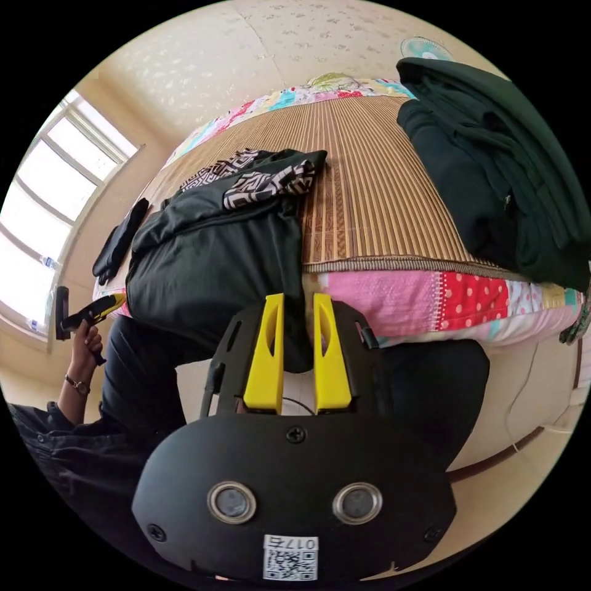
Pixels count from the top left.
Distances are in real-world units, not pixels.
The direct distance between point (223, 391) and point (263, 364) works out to 21 millimetres.
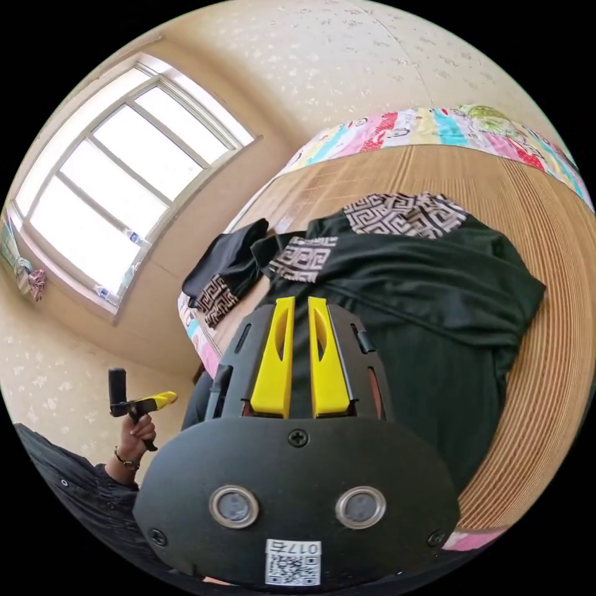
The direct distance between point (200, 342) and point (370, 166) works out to 693 millimetres.
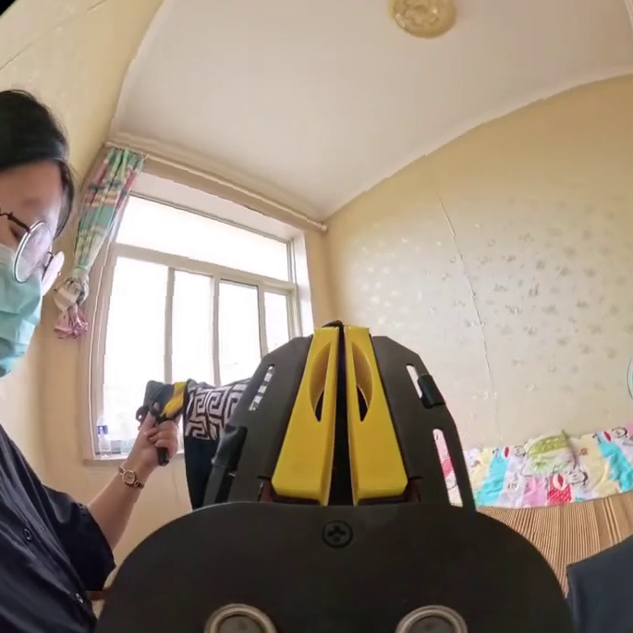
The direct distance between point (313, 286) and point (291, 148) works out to 1291 millimetres.
